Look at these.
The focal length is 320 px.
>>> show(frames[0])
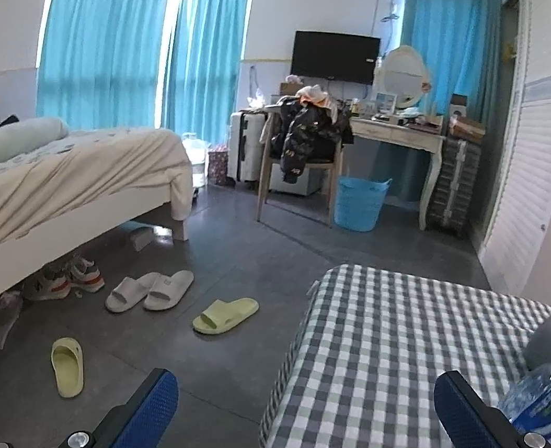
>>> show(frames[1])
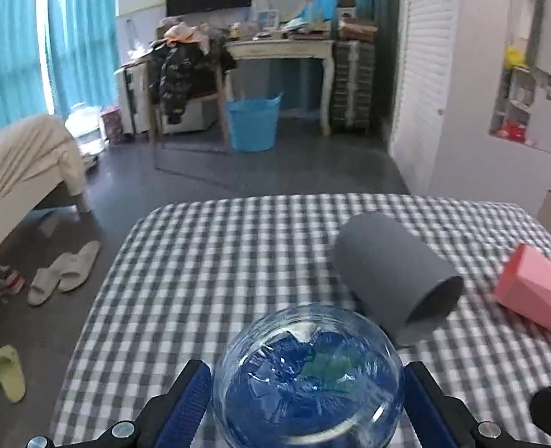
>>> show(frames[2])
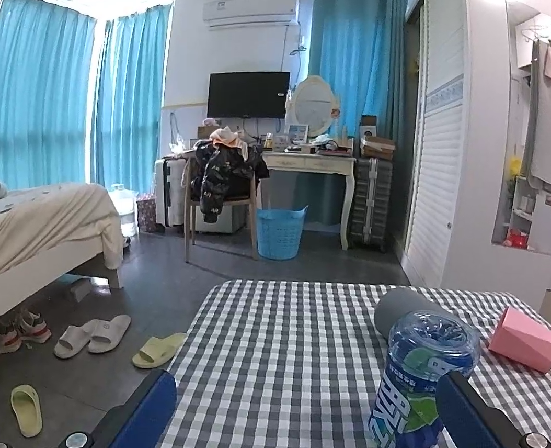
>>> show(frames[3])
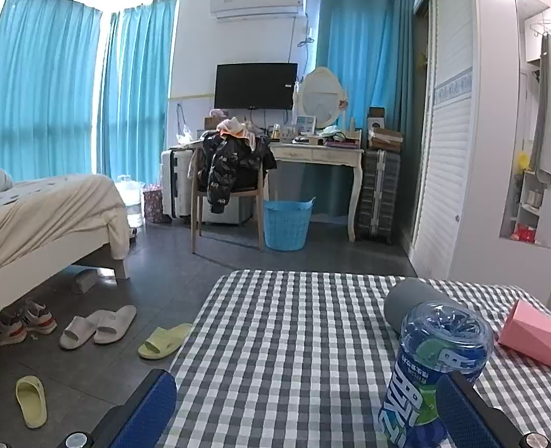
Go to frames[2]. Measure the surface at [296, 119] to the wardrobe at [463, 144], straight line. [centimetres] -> My estimate is 174 centimetres.
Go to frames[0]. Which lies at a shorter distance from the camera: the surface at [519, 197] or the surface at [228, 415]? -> The surface at [228, 415], it seems.
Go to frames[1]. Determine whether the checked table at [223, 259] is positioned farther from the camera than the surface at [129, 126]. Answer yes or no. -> No.
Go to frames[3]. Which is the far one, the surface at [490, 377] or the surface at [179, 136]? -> The surface at [179, 136] is further away.
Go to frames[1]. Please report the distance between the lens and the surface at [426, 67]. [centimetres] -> 122 centimetres.
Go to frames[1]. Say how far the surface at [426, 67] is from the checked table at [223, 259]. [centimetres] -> It comes to 137 centimetres.
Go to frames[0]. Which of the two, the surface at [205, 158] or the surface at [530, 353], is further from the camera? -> The surface at [205, 158] is farther.
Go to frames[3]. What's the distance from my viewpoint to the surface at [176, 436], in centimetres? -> Looks like 21 centimetres.
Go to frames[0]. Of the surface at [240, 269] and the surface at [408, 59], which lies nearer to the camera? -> the surface at [240, 269]
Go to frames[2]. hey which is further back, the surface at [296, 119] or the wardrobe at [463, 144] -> Looks like the surface at [296, 119].
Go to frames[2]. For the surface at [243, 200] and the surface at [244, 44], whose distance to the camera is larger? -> The surface at [244, 44], it's more distant.
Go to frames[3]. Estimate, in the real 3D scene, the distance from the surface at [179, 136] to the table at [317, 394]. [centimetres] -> I get 298 centimetres.
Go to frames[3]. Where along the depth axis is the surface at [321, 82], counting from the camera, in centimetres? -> Maybe 255 centimetres.
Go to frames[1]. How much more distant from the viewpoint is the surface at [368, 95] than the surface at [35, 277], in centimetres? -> It's 105 centimetres deeper.
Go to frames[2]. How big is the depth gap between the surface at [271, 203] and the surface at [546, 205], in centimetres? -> Close to 182 centimetres.
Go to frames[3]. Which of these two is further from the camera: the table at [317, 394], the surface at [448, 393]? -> The table at [317, 394] is farther.
